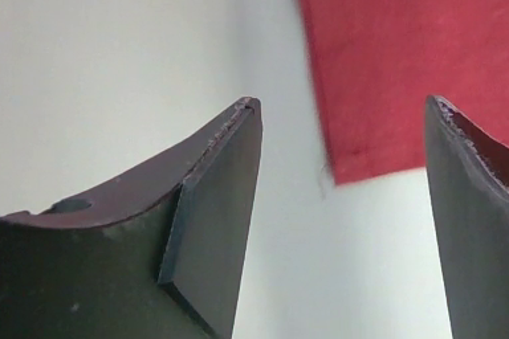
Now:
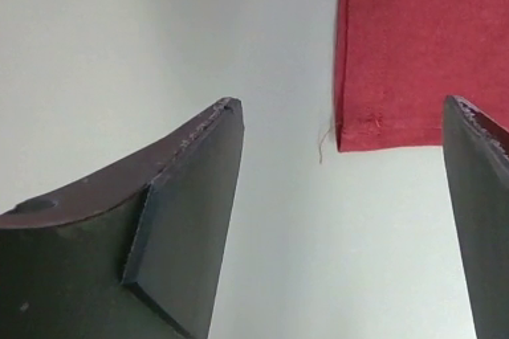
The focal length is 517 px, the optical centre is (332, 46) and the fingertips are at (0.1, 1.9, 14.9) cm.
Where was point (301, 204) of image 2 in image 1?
[312, 238]
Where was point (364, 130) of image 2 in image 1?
[354, 162]
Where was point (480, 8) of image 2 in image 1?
[436, 34]
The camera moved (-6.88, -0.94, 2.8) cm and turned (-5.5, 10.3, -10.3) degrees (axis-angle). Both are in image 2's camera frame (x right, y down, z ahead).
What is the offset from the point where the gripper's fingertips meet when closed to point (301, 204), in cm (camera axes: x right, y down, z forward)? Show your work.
Match in image 1: (312, 238)
Lens distortion: small
Corrected for the turn = (312, 238) rotated by (5.5, -10.3, 10.3) degrees = (190, 173)
Parallax in x = 190 − 301 = -111 px
Pixels from centre = 190 − 332 = -142 px
Depth = (focal length × move right − pixels from centre × move ahead) ÷ parallax = (517 × (-6.88) − (-142) × 2.8) ÷ (-111) = (-3556.96 − (-397.6)) ÷ (-111) = -3159.36 ÷ (-111) = 28.5 cm
Right of the camera = (x − centre x) × depth ÷ focal length = (301 − 332) × 28.5 ÷ 517 = -1.7 cm
Down from the camera = (y − centre y) × depth ÷ focal length = (204 − 46) × 28.5 ÷ 517 = 8.7 cm
From the fingertips = (right, down, depth) − fingertips = (-1.7, 8.7, 28.5) − (0.1, 1.9, 14.9) = (-1.8, 6.8, 13.6) cm
Between the fingers? no
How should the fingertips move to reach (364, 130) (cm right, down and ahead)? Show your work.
Match in image 1: (354, 162)
Lens distortion: small
Corrected for the turn = (354, 162) rotated by (5.5, -10.3, 10.3) degrees = (245, 106)
Parallax in x = 245 − 364 = -119 px
Pixels from centre = 245 − 332 = -87 px
Depth = (focal length × move right − pixels from centre × move ahead) ÷ parallax = (517 × (-6.88) − (-87) × 2.8) ÷ (-119) = (-3556.96 − (-243.6)) ÷ (-119) = -3313.36 ÷ (-119) = 27.8 cm
Right of the camera = (x − centre x) × depth ÷ focal length = (364 − 332) × 27.8 ÷ 517 = 1.7 cm
Down from the camera = (y − centre y) × depth ÷ focal length = (130 − 46) × 27.8 ÷ 517 = 4.5 cm
From the fingertips = (right, down, depth) − fingertips = (1.7, 4.5, 27.8) − (0.1, 1.9, 14.9) = (1.6, 2.6, 12.9) cm
Between the fingers? no
